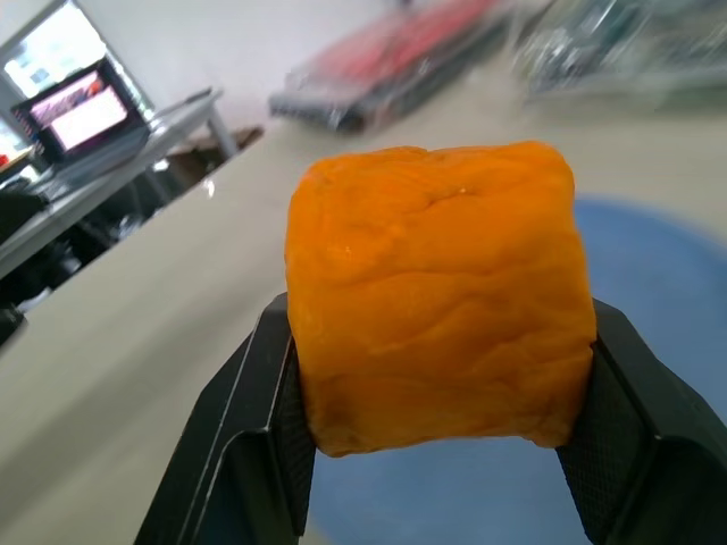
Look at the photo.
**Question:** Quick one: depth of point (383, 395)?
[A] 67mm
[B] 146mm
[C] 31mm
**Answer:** A

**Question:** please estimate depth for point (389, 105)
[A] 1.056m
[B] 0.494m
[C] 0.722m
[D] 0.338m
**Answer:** B

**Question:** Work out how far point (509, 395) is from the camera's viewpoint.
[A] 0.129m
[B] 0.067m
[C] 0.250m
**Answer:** B

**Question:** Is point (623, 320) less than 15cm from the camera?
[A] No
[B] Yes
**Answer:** B

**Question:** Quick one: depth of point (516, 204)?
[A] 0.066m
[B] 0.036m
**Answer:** A

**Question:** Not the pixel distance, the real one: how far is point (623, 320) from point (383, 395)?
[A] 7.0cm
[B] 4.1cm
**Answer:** B

